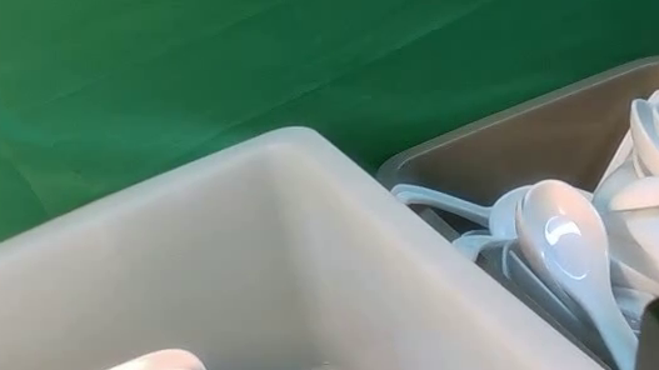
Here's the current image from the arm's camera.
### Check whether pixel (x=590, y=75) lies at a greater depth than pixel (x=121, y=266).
Yes.

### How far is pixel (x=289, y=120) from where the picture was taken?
27.6 in.

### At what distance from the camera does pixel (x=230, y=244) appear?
26.3 in.

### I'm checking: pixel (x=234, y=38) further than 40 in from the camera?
No.

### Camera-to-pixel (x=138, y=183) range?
26.3 in.

